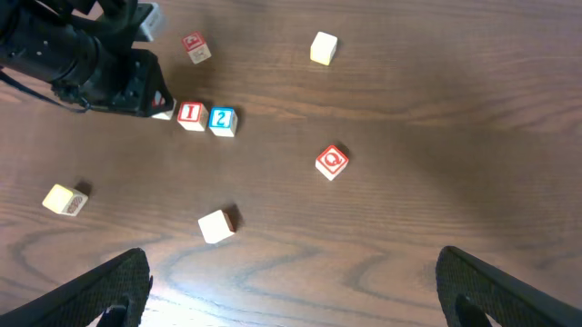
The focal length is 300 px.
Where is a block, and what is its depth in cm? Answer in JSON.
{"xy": [332, 160], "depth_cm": 37.3}
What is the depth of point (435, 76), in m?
0.432
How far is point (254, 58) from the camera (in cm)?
45.9
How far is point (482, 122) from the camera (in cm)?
40.8
